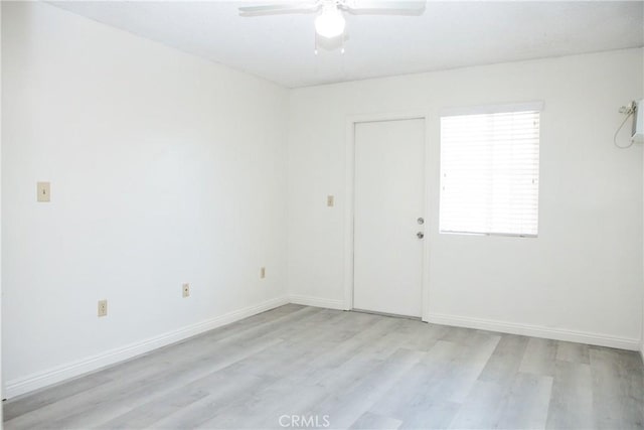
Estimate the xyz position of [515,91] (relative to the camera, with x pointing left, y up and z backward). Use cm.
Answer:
(-167, 107, -414)

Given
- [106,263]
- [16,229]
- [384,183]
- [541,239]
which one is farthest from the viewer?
[384,183]

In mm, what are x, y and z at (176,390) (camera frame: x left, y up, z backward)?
(881, -1061, -2912)

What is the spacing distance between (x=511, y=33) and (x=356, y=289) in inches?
109

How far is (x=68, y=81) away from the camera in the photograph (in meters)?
3.08

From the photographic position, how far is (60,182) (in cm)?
304

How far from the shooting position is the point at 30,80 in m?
2.88

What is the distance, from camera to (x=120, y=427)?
96.1 inches

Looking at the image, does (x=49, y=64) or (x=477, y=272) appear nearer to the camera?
(x=49, y=64)

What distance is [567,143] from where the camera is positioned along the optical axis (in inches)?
156

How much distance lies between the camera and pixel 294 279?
209 inches

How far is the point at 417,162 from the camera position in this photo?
4.63 m

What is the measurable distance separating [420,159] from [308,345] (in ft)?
6.74

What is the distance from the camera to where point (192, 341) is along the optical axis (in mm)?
3891

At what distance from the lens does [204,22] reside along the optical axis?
3268mm

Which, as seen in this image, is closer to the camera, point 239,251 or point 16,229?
point 16,229

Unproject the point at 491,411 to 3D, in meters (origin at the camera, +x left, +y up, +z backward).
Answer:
(-0.95, -1.10, -2.69)

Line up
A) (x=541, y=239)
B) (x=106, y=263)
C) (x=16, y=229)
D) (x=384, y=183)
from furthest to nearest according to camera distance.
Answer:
1. (x=384, y=183)
2. (x=541, y=239)
3. (x=106, y=263)
4. (x=16, y=229)

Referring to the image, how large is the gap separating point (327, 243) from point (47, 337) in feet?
9.17

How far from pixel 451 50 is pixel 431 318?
239 cm

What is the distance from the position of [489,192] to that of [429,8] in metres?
1.89

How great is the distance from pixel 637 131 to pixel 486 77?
4.42 ft
